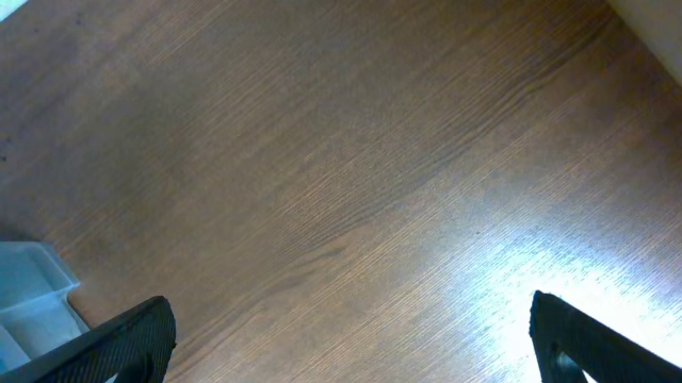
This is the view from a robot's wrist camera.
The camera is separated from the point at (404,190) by 14 inches.
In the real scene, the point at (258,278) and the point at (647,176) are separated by 16 inches, point to point.
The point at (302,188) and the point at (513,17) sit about 11 inches from each other.
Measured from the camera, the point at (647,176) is 14 inches away.
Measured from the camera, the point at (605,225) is 13 inches away.
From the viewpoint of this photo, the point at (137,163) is 14 inches away.
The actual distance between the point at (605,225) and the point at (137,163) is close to 19 inches.
